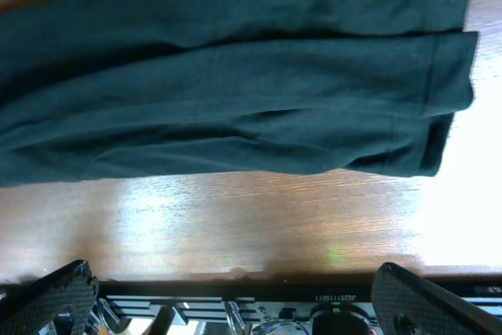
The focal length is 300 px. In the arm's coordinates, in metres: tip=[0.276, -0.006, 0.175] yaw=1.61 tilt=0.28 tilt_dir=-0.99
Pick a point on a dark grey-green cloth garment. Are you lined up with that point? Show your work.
Dark grey-green cloth garment: pixel (99, 88)
Spot straight below the gripper: (286, 98)
Offset right in the image ≈ -0.170 m
Offset up in the image ≈ -0.008 m, ignoring height (the point only appears above the landing spot because of the viewpoint)
Image right, in the arm's axes = (cos(yaw), sin(yaw)) = (cos(1.61), sin(1.61)) = (-0.039, 0.999)
Image up, in the arm's axes = (-sin(yaw), cos(yaw)) = (-0.999, -0.039)
Move = offset right × image right + offset up × image up = -0.170 × (-0.039, 0.999) + (-0.008) × (-0.999, -0.039) = (0.015, -0.170) m
New position = tip + move = (0.276, -0.006) + (0.015, -0.170) = (0.291, -0.176) m
Distance to move = √(0.015² + (-0.170)²) = 0.171 m
Lined up (within 0.02 m)? 0.171 ≥ 0.02, so no
